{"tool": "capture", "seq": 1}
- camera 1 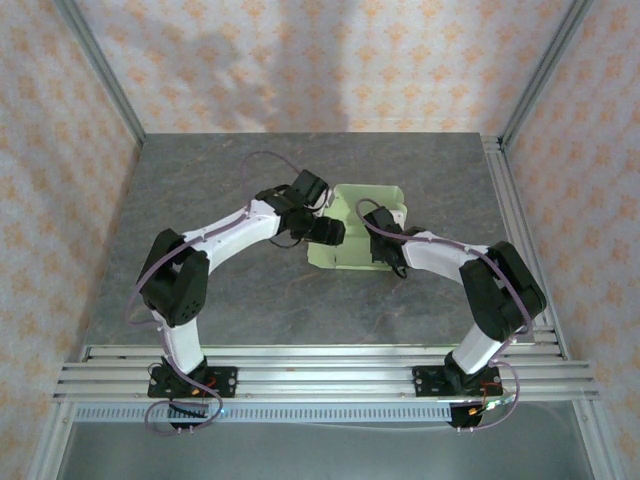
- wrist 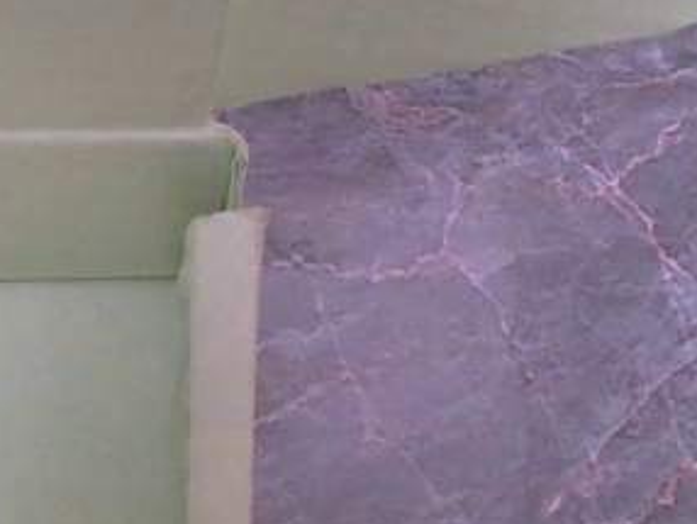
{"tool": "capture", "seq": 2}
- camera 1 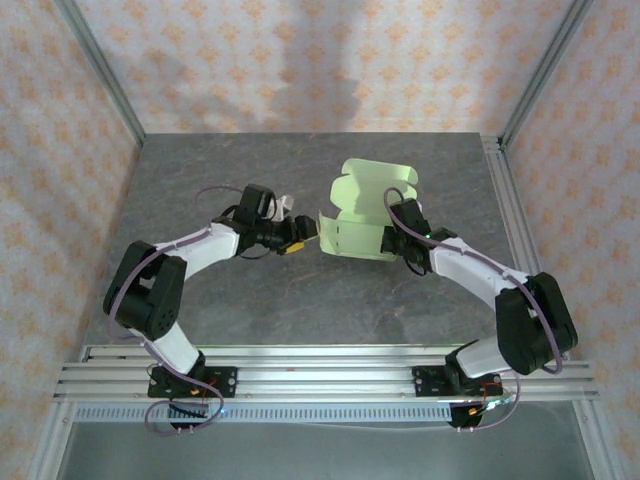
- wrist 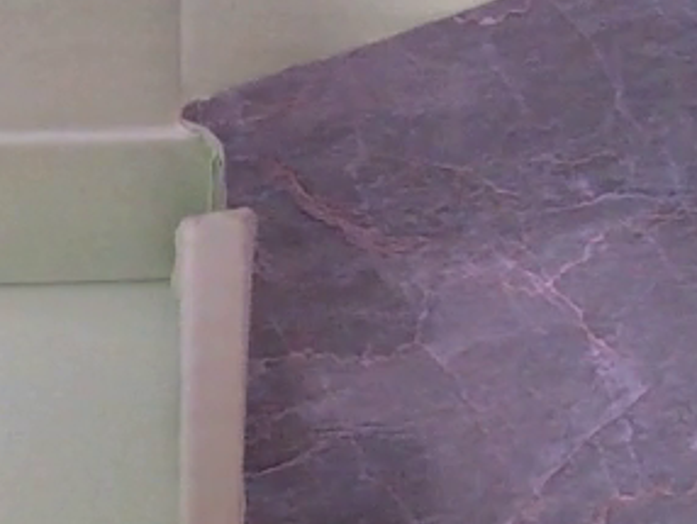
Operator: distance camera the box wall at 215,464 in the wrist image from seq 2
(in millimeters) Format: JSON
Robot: {"answer_mm": 75}
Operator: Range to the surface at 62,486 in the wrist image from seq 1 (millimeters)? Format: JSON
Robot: {"answer_mm": 108}
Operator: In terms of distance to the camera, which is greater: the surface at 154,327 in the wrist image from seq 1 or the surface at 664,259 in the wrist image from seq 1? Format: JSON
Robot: {"answer": "surface at 664,259 in the wrist image from seq 1"}
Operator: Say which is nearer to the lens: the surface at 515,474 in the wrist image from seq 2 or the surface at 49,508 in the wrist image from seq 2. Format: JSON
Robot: {"answer": "surface at 49,508 in the wrist image from seq 2"}
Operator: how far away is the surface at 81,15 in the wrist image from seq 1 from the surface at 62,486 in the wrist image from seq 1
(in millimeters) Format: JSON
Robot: {"answer_mm": 57}
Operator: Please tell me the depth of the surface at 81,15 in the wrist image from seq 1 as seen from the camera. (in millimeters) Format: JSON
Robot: {"answer_mm": 115}
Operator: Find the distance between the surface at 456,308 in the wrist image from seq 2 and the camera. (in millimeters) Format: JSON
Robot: {"answer_mm": 174}
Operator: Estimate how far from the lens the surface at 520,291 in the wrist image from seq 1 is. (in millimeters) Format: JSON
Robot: {"answer_mm": 128}
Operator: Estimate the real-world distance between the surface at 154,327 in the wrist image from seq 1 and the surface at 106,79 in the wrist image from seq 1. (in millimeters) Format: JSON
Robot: {"answer_mm": 30}
